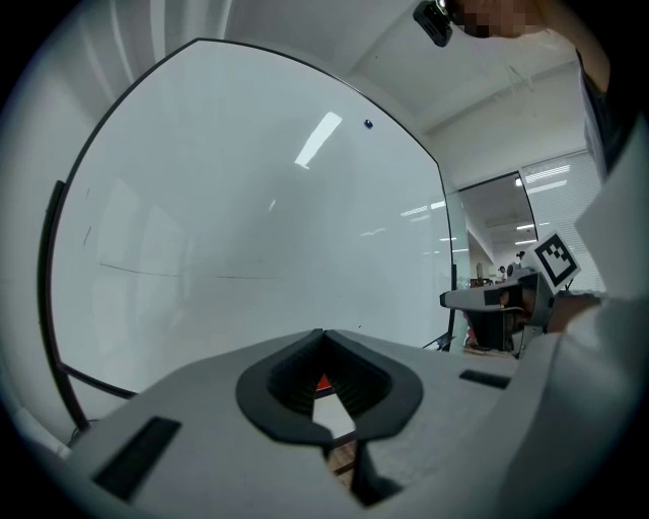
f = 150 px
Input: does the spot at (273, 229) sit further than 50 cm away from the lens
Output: No
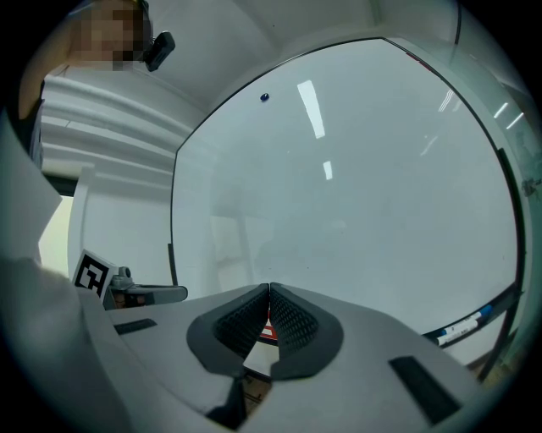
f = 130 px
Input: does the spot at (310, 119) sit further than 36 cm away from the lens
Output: No
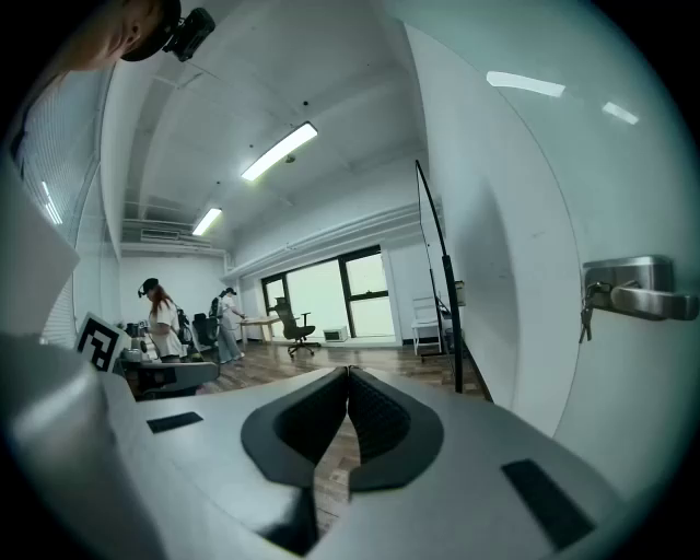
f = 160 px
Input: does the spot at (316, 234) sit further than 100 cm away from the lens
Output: Yes
